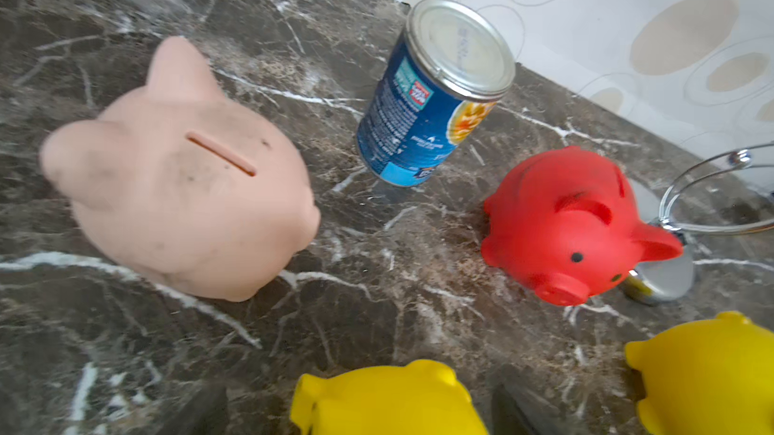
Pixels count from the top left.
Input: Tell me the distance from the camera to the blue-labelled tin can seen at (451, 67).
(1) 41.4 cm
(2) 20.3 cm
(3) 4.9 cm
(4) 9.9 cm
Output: 2
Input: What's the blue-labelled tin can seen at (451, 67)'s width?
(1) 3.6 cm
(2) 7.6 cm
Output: 2
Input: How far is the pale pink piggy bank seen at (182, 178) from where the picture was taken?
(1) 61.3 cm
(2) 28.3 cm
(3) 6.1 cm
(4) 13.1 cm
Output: 4
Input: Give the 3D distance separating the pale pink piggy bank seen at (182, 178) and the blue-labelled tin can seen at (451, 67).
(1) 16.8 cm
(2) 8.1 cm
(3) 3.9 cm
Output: 1
